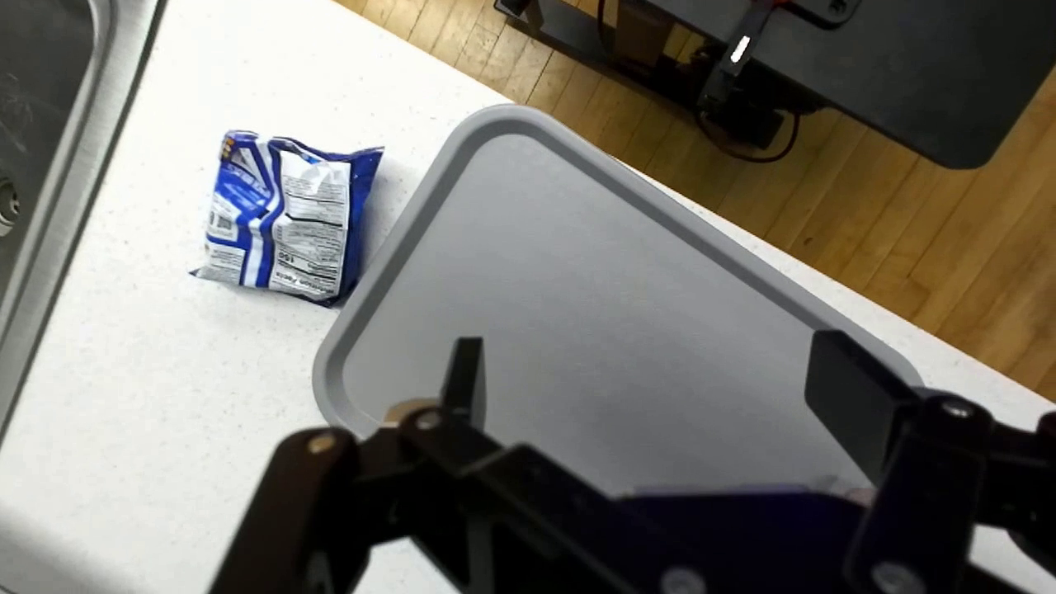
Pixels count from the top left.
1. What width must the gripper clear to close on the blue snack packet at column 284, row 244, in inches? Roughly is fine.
4 inches.
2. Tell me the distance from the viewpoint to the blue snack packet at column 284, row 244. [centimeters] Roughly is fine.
44 centimeters.
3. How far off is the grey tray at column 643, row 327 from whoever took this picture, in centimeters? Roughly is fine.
47 centimeters.
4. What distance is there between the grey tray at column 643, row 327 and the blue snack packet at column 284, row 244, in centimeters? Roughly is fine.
28 centimeters.
